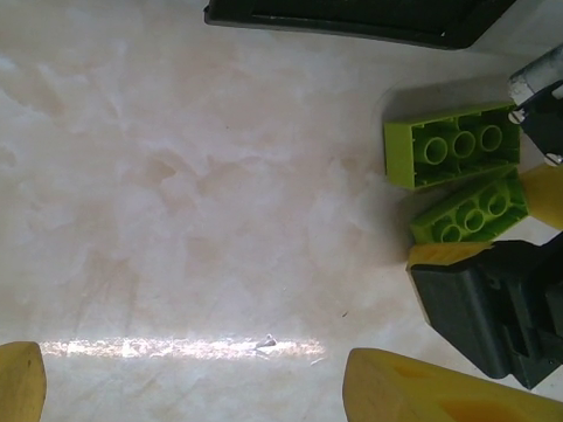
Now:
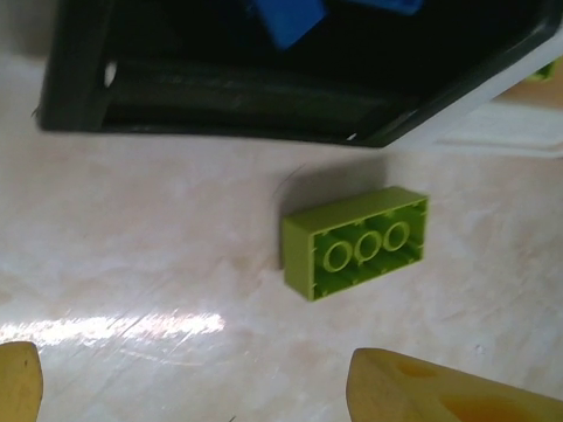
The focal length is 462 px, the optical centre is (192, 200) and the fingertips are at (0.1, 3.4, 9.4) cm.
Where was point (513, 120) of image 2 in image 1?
out of view
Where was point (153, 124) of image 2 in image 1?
[286, 17]
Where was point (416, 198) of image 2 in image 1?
[507, 103]
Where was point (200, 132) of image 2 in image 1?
[319, 25]
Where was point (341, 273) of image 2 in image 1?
[440, 168]
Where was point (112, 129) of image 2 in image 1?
[258, 19]
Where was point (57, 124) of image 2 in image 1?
[222, 13]
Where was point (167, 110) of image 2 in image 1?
[296, 2]
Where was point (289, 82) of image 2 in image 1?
out of view
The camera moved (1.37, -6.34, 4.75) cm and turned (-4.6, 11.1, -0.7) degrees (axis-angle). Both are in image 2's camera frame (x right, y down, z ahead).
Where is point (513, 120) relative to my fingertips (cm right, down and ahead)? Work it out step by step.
Match in image 1: out of view, so can't triangulate
Estimated depth ≈ 17.4 cm
Right of the camera ≈ 12.3 cm
Down from the camera ≈ -3.0 cm
From the fingertips = (right, down, depth) - fingertips = (12.3, -3.0, 17.4) - (0.1, 3.4, 9.4) = (12.2, -6.4, 8.0) cm
Between the fingers? no
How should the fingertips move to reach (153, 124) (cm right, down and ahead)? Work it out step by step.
Match in image 1: (286, 17)
Lens distortion: small
Corrected for the turn = (286, 17) rotated by (4.6, -11.1, 0.7) degrees = (199, -22)
Shift in y = -22 - 124 = -146 px
Pixels from centre = -22 - 200 = -222 px
Depth = (focal length · move down - pixels from centre · move ahead) / shift = (462 · (-6.34) - (-222) · 4.75) / (-146) = (-2929.08 - (-1054.5)) / (-146) = -1874.58 / (-146) = 12.8 cm
Right of the camera = (x - centre x) · depth / focal length = (153 - 192) · 12.8 / 462 = -1.1 cm
Down from the camera = (y - centre y) · depth / focal length = (124 - 200) · 12.8 / 462 = -2.1 cm
From the fingertips = (right, down, depth) - fingertips = (-1.1, -2.1, 12.8) - (0.1, 3.4, 9.4) = (-1.2, -5.5, 3.4) cm
Between the fingers? no
